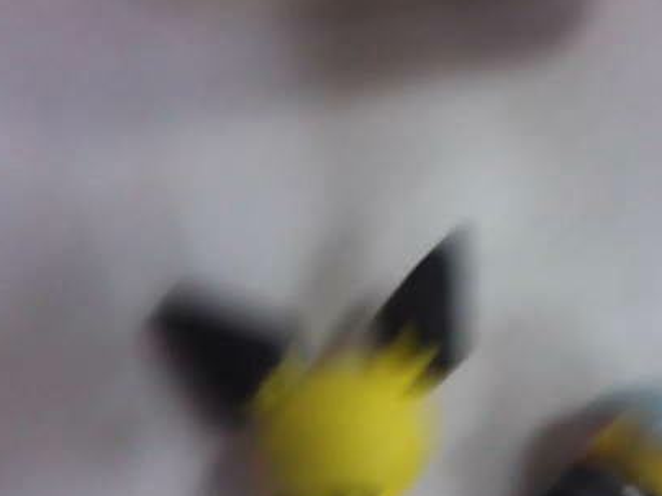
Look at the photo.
Of the point at (x=420, y=10) and the point at (x=366, y=365), the lower depth value goes to the point at (x=366, y=365).
The point at (x=392, y=59) is more remote from the camera than the point at (x=287, y=395) by 4.7 centimeters.
The distance between the lens and the point at (x=141, y=99) is 17.6 centimeters.
The distance between the lens and the point at (x=289, y=27) is 19.0 centimeters.
A string stretched from the point at (x=387, y=320) to the point at (x=289, y=27) would measure 8.1 centimeters.
The point at (x=387, y=320) is at a depth of 16.0 centimeters.
